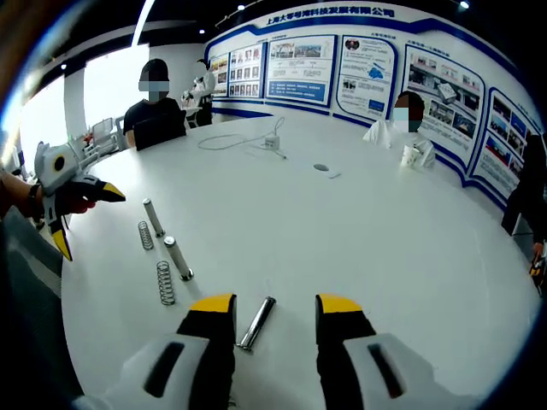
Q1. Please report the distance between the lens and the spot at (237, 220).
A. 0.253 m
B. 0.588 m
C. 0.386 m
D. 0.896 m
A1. A

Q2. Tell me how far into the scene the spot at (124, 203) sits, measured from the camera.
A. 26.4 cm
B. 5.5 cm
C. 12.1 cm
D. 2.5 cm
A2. A

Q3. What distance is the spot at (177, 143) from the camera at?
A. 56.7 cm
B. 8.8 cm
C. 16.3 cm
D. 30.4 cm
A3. A

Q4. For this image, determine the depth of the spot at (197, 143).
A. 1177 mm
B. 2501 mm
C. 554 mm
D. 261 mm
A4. C

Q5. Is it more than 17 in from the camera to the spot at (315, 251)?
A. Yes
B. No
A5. B

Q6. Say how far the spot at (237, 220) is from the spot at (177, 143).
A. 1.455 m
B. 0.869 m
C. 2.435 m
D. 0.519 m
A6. D

